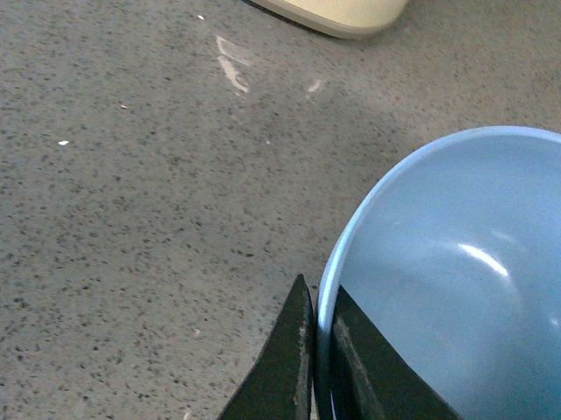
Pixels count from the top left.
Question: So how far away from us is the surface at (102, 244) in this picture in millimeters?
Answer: 172 mm

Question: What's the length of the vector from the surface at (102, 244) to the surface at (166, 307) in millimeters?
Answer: 45 mm

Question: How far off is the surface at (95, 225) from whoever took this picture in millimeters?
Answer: 174 mm

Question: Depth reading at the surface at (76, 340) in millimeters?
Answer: 157 mm

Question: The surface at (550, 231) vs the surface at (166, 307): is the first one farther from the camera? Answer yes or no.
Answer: no

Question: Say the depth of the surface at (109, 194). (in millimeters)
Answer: 180 mm

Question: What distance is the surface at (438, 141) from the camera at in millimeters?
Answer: 92 mm

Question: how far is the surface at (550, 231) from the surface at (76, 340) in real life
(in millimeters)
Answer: 200 mm

